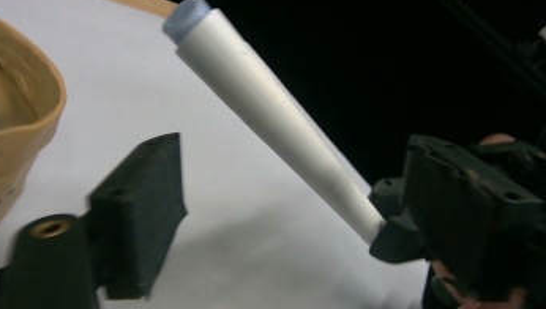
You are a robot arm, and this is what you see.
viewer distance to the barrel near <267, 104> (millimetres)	78
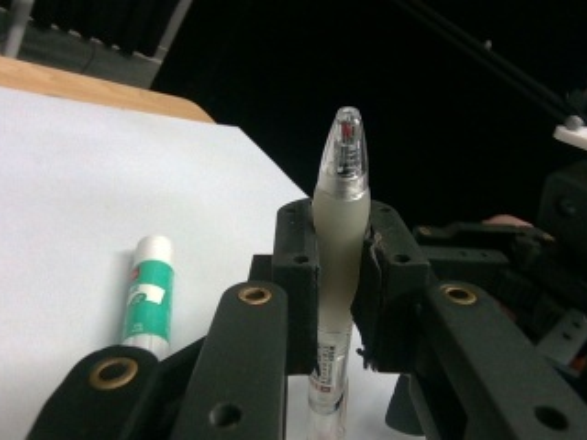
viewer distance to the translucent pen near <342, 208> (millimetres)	86
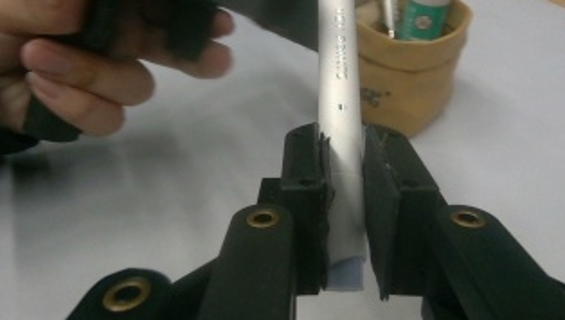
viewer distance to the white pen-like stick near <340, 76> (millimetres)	97
